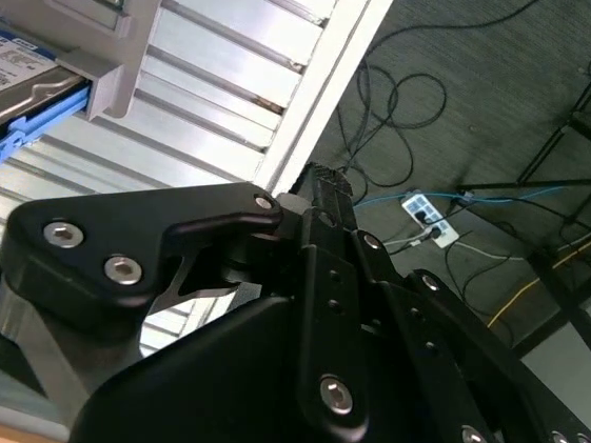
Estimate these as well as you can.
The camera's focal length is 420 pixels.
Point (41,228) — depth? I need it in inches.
It's roughly 3 in from the lens.
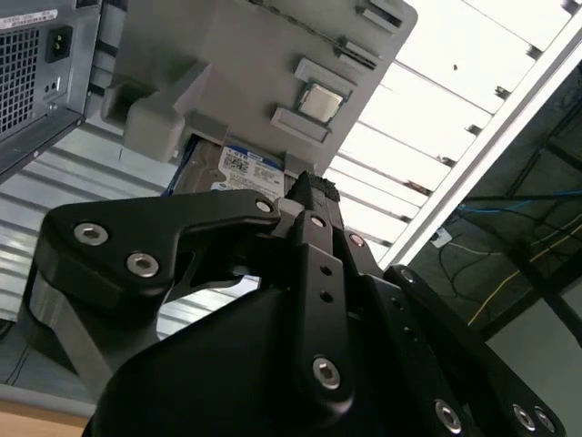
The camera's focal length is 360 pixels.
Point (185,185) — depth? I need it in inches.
It's roughly 10 in from the lens.
